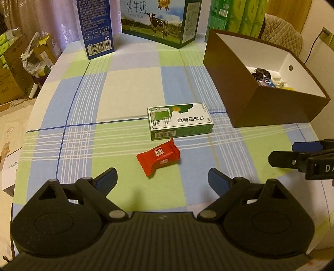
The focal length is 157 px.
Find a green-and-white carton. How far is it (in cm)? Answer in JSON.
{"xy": [180, 121], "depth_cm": 26.7}
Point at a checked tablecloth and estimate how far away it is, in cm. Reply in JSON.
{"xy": [130, 87], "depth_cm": 34.6}
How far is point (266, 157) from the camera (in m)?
0.26
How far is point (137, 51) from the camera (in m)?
0.44
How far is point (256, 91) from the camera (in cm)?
21.5
